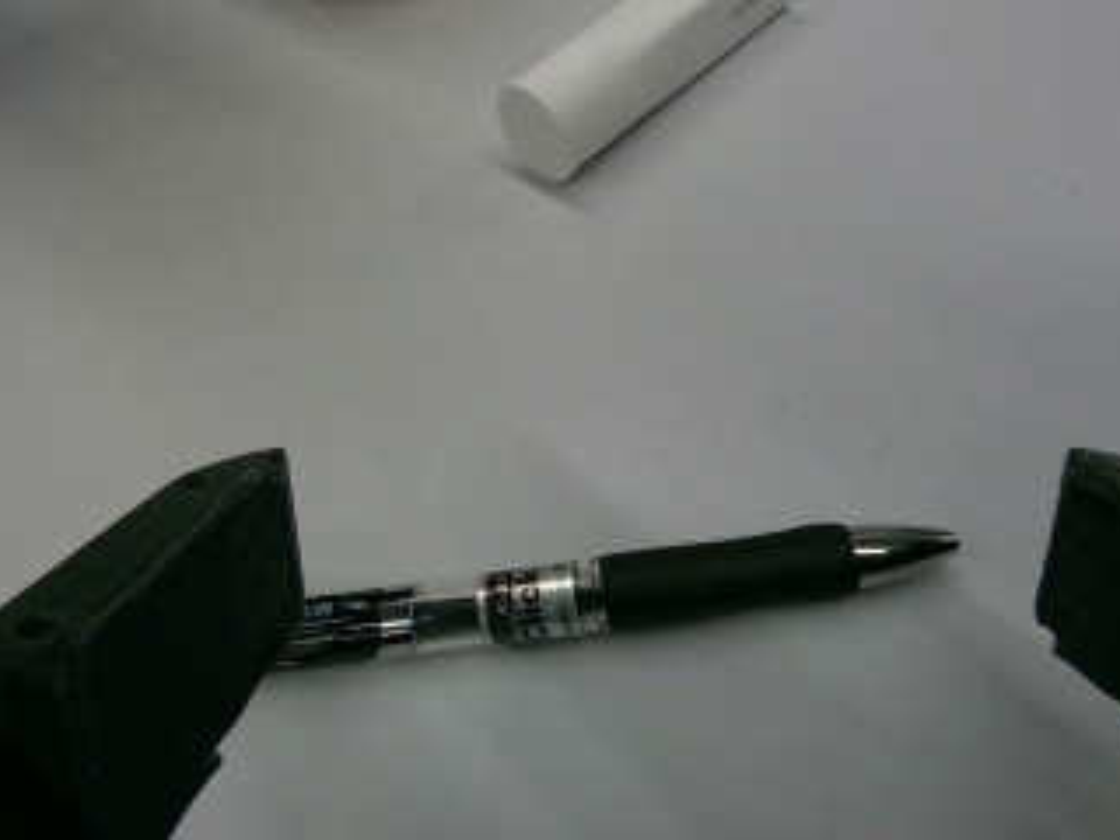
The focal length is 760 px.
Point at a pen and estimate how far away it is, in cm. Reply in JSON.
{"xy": [656, 586], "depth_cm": 11.7}
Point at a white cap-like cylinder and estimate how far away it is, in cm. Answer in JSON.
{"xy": [617, 71], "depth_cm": 17.4}
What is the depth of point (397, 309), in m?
0.170
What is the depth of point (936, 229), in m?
0.157
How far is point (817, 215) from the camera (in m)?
0.165
